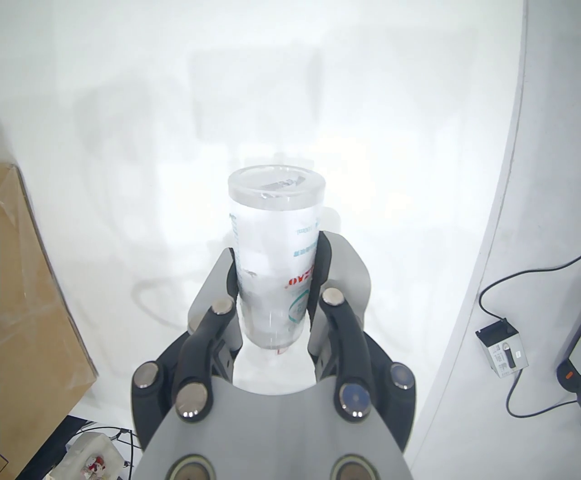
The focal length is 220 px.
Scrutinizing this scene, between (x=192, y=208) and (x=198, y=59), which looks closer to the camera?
(x=198, y=59)

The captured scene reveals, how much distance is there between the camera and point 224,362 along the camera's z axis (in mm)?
76

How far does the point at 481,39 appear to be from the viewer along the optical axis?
0.297 ft

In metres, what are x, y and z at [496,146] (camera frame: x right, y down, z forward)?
(0.110, -0.047, 0.108)

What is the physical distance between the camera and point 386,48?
0.321 feet

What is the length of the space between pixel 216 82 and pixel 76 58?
0.291ft

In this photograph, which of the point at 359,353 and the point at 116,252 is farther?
the point at 116,252

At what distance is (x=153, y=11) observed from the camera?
10.1cm

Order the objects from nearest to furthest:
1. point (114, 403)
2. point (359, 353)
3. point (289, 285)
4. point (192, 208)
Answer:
point (359, 353)
point (289, 285)
point (192, 208)
point (114, 403)

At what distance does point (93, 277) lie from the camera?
17.9 centimetres

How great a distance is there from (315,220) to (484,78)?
110 mm

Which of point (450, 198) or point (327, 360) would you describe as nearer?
point (327, 360)

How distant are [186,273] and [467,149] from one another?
0.635ft

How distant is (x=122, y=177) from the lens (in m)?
0.14

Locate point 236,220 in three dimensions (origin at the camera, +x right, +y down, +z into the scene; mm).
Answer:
(-20, -6, 88)

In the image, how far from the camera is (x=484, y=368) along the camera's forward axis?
36.28 inches

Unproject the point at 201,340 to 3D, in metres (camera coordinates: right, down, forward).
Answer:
(-0.028, 0.034, 0.072)

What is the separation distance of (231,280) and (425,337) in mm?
152

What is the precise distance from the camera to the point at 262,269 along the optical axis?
9.3 cm

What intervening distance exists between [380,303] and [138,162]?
0.19 meters

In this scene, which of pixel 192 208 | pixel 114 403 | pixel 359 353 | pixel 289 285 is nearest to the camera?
pixel 359 353

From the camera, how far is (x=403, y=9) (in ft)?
0.30

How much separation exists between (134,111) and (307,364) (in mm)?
222
